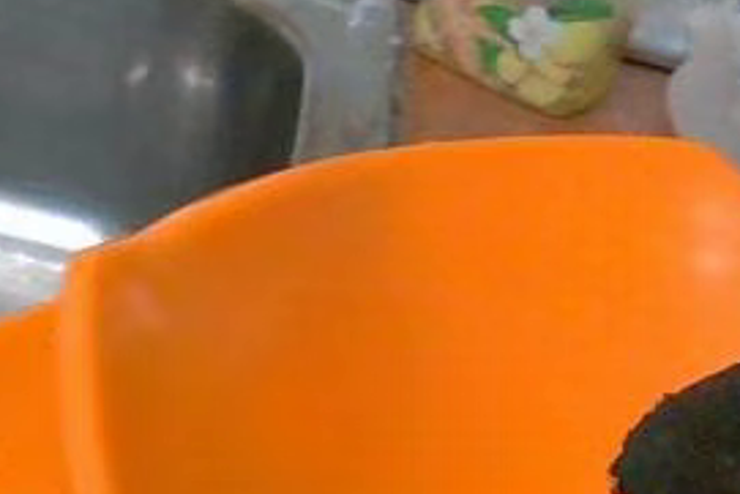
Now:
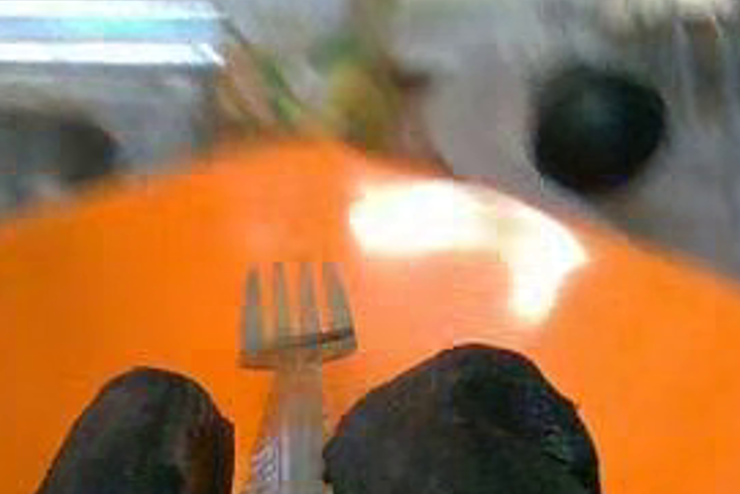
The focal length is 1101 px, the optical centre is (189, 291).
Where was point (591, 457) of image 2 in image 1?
on the gripper
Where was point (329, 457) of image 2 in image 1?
on the gripper
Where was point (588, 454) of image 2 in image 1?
on the gripper
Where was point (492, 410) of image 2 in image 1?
on the gripper
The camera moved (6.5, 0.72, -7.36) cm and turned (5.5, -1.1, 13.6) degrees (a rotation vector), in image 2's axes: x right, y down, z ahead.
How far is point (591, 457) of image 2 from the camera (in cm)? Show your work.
Match in image 1: it moves with the camera, so can't triangulate
Depth by eye: about 8.5 cm
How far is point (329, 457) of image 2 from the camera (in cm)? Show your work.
Match in image 1: it moves with the camera, so can't triangulate
Depth by eye: about 9.4 cm
